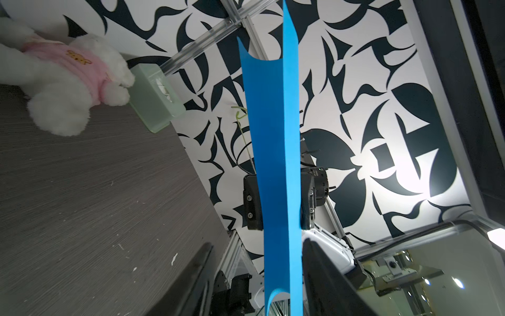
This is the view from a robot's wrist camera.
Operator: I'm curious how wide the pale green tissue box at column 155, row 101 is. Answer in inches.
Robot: Around 5.7 in
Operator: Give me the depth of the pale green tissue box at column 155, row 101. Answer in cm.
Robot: Around 57.5 cm
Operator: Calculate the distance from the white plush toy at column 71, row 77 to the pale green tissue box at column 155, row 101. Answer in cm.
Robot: Around 23.7 cm
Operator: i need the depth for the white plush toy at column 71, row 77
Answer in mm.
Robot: Around 341 mm
